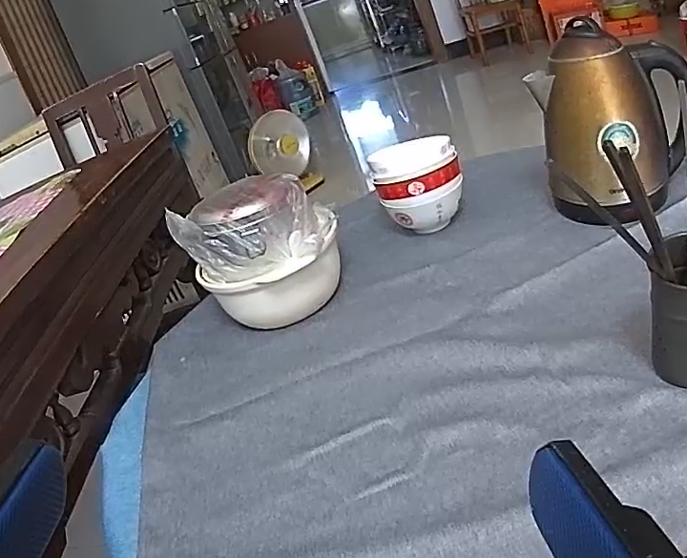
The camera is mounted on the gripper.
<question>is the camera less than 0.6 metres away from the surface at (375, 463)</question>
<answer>Yes</answer>
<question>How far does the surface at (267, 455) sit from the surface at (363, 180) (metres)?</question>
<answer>2.4</answer>
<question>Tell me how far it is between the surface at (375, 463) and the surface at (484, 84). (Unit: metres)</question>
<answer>3.6</answer>
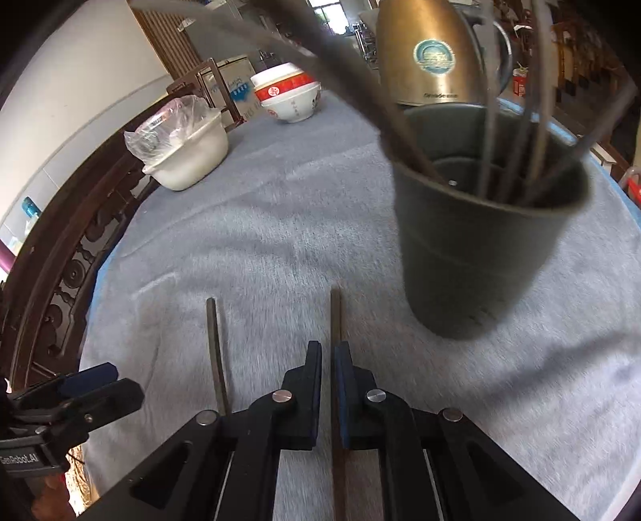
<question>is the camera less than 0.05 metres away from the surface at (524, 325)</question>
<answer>No</answer>
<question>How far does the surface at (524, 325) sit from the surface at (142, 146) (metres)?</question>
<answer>0.5</answer>
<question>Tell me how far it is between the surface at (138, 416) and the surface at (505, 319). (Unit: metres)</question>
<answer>0.3</answer>
